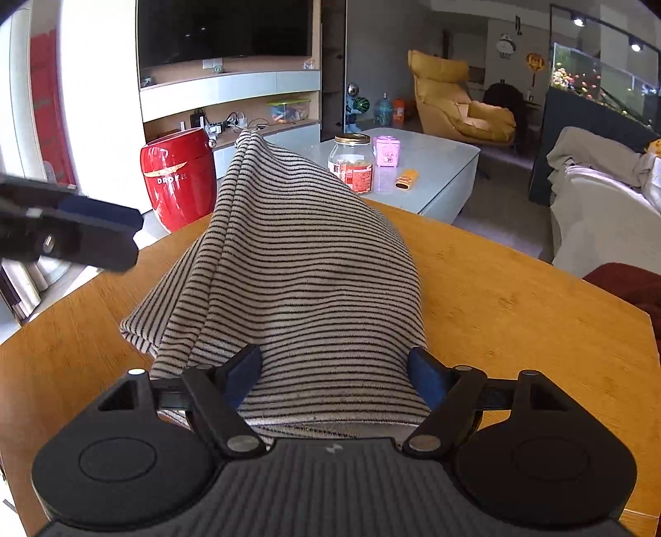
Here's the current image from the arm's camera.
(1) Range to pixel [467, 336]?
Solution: 23.3 cm
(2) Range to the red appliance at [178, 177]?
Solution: 83.5 cm
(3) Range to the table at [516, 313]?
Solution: 25.2 cm
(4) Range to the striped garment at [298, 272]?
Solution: 17.5 cm
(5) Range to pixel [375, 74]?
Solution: 334.3 cm
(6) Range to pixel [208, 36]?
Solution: 150.1 cm
